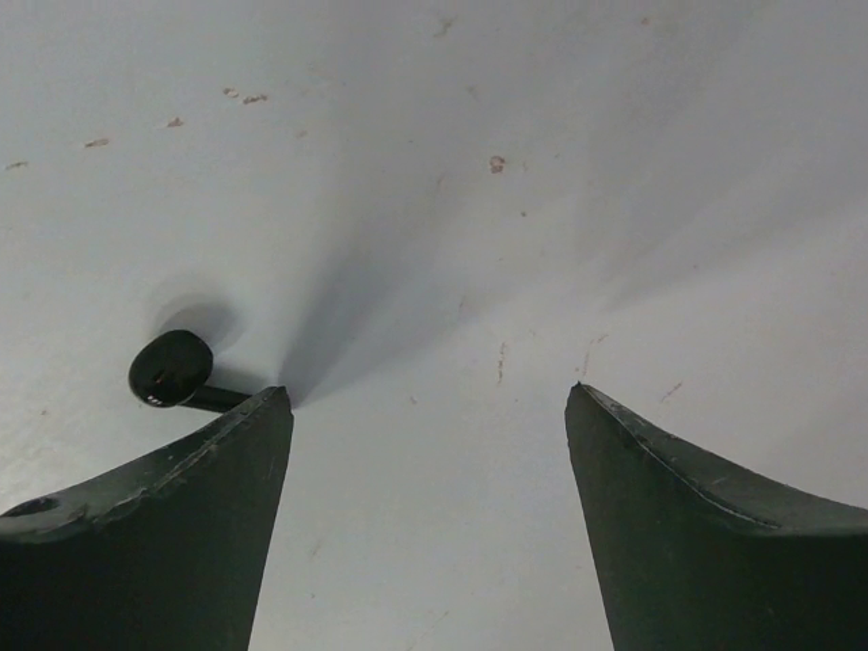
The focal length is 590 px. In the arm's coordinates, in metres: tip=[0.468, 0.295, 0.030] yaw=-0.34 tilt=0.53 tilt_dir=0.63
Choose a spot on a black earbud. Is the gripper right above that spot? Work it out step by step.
Black earbud: at (171, 369)
Where the gripper would land: (413, 372)
Error right in the picture ≈ -0.059 m
Error up in the picture ≈ 0.014 m
Picture right, in the arm's axes = (cos(yaw), sin(yaw)) = (cos(-0.34), sin(-0.34)) = (0.943, -0.333)
Picture up, in the arm's axes = (-sin(yaw), cos(yaw)) = (0.333, 0.943)
Move = error right × picture right + error up × picture up = -0.059 × (0.943, -0.333) + 0.014 × (0.333, 0.943) = (-0.051, 0.033) m
Goal = tip + move = (0.468, 0.295) + (-0.051, 0.033) = (0.417, 0.328) m
Length of the move = √((-0.051)² + 0.033²) = 0.061 m
Lined up (within 0.02 m)? 0.061 ≥ 0.02, so no
